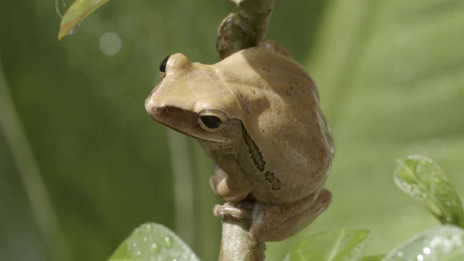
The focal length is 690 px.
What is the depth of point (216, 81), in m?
0.146
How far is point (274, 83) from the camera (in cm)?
15.3
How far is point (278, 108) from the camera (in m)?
0.151
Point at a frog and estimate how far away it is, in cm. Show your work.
Pixel: (253, 135)
Endpoints: (181, 54), (314, 218)
Apparent size = √((314 − 181)² + (218 − 54)²) = 211 px
True size ≈ 4.7 cm
Distance = focal length × true size / apparent size = 690 × 4.7 / 211 = 15.4 cm
